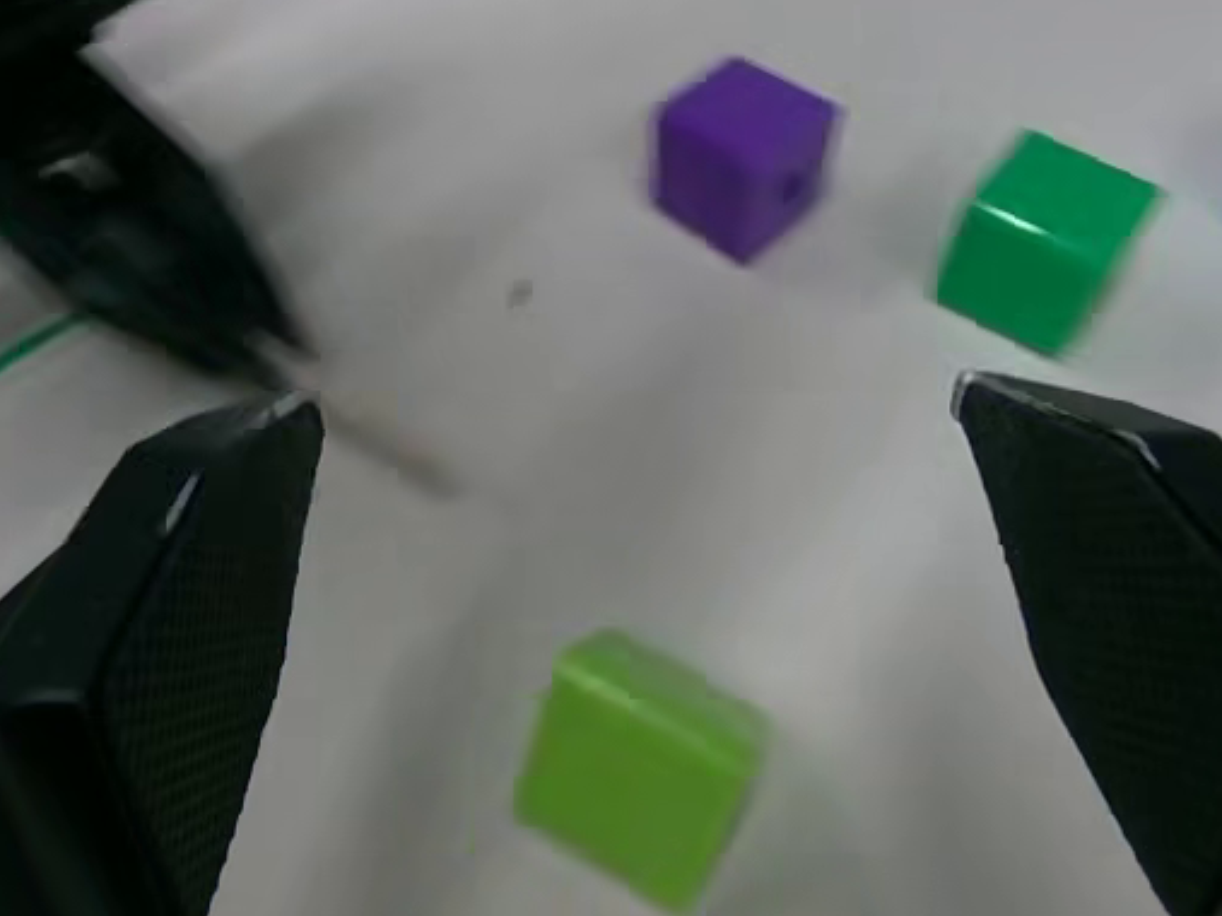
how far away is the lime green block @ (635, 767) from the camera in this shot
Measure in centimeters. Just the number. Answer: 12.6
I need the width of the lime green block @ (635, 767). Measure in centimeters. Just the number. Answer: 3.0
